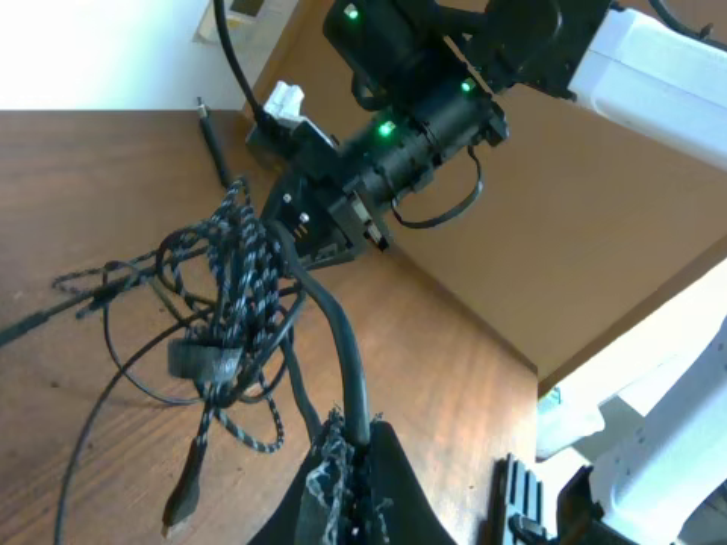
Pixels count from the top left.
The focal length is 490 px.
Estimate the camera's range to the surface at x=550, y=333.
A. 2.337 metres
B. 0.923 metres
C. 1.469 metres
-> B
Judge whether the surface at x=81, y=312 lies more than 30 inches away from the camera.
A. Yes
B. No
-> B
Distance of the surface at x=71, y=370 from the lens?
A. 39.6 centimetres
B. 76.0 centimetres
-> A
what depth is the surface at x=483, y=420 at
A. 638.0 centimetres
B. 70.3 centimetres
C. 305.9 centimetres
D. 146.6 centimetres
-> B
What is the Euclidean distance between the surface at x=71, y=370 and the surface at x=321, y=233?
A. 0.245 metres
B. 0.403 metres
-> A
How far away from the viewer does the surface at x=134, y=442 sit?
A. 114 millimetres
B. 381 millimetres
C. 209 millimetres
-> B
